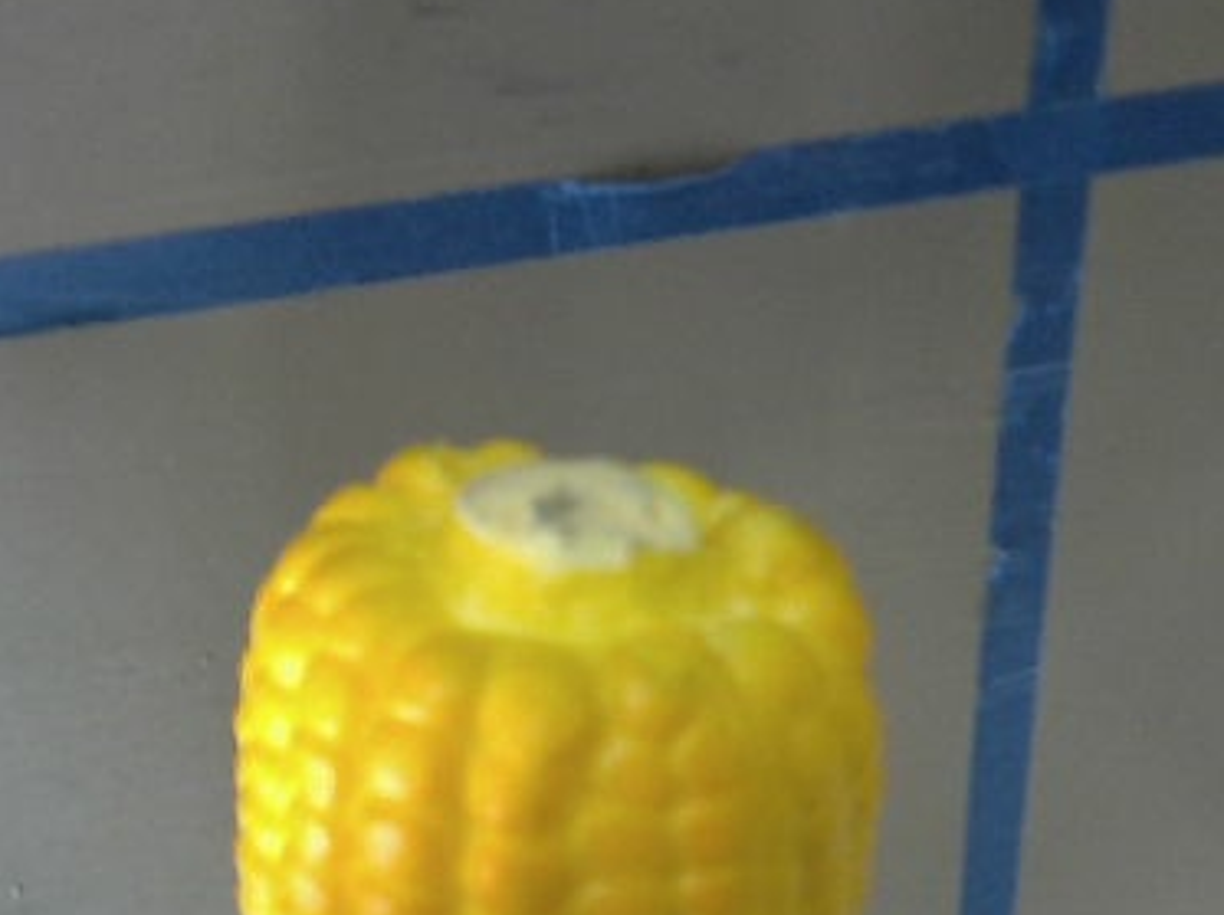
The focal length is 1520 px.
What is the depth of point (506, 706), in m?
0.102
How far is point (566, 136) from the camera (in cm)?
18.4
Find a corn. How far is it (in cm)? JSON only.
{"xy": [562, 723], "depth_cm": 10.1}
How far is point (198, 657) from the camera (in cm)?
20.8
